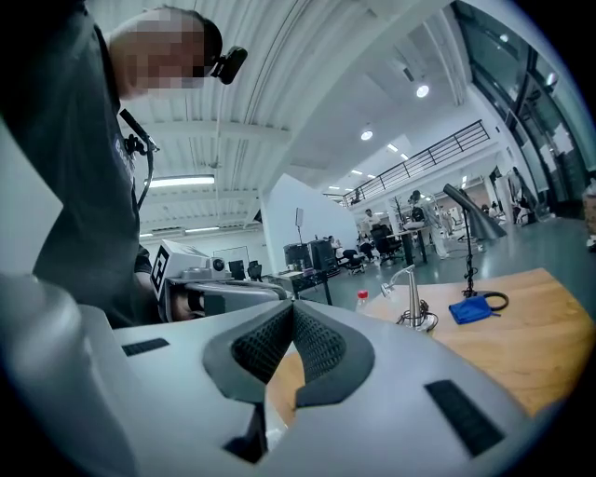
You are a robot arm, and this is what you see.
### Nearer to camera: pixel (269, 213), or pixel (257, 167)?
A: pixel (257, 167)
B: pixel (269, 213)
A

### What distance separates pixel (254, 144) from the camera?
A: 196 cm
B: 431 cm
A

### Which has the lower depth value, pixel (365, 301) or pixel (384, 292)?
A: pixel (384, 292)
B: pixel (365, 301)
B

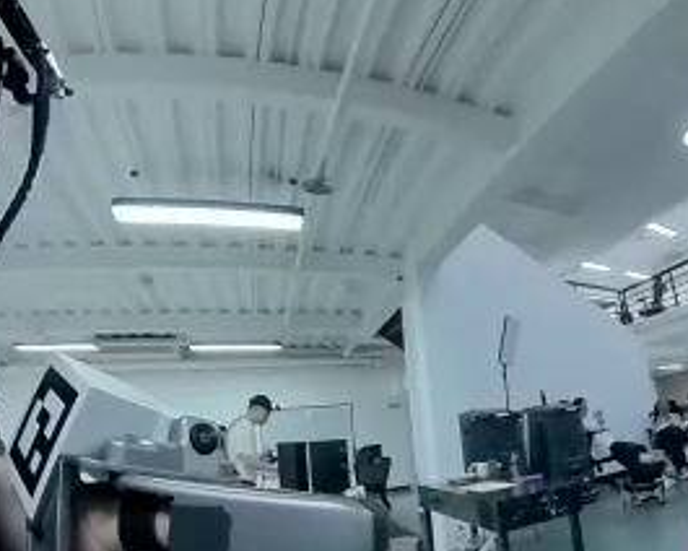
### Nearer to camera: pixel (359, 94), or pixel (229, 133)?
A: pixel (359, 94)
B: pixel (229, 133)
A

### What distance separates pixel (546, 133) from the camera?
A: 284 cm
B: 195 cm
B

